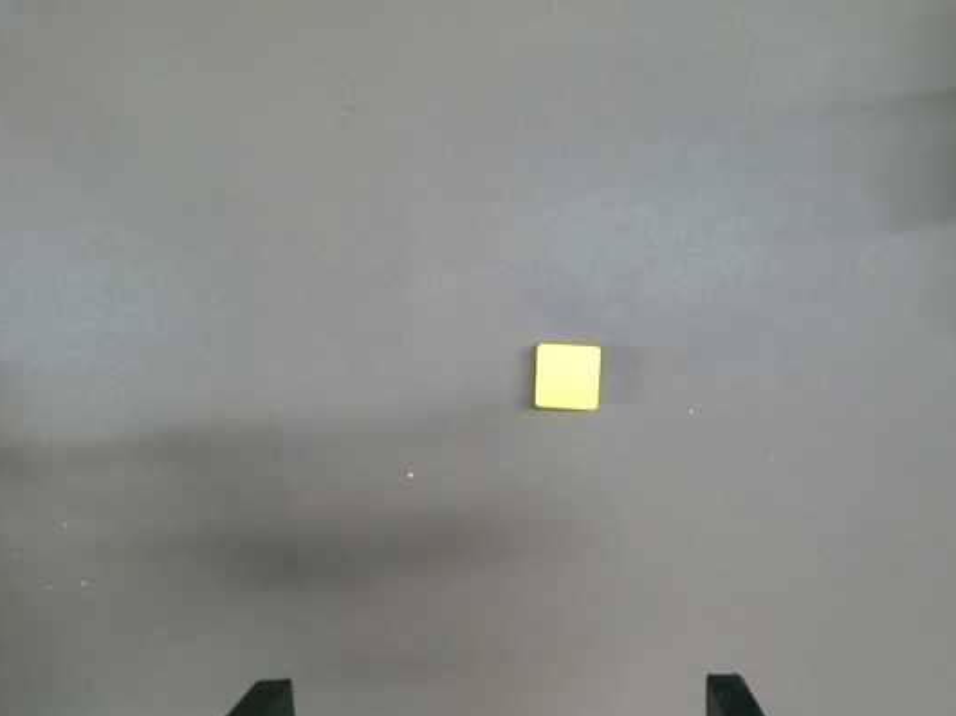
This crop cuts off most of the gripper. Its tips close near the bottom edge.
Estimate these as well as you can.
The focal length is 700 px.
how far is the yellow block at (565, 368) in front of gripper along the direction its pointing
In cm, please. 39.4
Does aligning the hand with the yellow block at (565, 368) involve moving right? Yep.
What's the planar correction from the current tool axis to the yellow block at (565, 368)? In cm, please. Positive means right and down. [2.9, -6.7]
